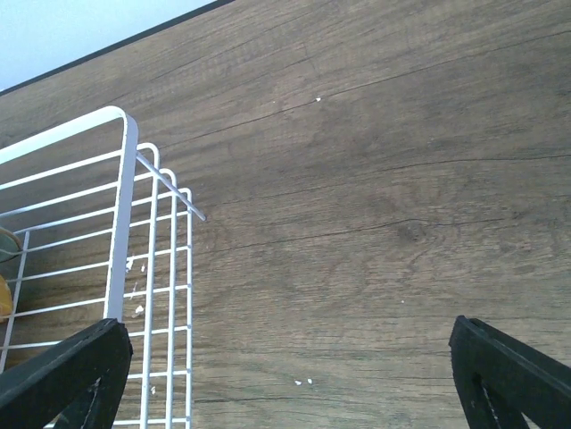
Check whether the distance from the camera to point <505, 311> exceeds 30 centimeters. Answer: No
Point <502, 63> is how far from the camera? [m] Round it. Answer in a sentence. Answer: Point <502, 63> has a depth from the camera of 0.26 meters.
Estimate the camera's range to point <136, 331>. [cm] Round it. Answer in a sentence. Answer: In camera coordinates, point <136, 331> has a depth of 29 centimeters.
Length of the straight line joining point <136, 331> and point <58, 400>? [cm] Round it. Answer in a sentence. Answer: The distance of point <136, 331> from point <58, 400> is about 25 centimeters.
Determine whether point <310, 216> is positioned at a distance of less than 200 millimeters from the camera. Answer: No
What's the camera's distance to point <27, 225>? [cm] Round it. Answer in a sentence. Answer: The distance from the camera to point <27, 225> is 39 centimeters.
